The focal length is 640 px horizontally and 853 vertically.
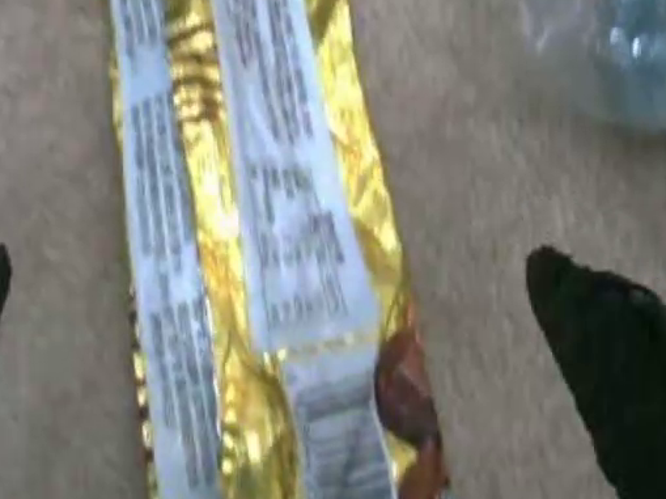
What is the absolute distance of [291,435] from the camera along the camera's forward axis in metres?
0.14

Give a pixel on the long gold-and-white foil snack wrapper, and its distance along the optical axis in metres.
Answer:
[257, 229], 0.154 metres

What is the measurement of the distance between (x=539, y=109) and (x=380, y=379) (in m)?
0.08

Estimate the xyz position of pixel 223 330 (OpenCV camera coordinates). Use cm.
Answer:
(-2.6, 1.4, 14.5)

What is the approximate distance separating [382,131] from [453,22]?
0.04 meters

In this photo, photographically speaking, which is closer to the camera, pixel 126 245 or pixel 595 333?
pixel 595 333

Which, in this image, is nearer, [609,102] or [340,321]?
[340,321]

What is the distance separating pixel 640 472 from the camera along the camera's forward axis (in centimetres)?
10.1

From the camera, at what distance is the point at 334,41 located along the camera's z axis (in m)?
0.18

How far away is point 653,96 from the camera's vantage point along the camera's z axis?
0.17 m

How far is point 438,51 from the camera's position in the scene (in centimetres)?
19.0

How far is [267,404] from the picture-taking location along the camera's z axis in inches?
5.62

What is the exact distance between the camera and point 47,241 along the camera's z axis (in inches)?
5.91

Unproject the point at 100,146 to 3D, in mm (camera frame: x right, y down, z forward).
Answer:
(-61, -21, 160)

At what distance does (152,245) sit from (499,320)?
8.9cm

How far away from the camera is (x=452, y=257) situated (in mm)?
174

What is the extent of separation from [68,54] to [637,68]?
14.7 cm

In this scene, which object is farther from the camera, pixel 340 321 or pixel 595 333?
pixel 340 321
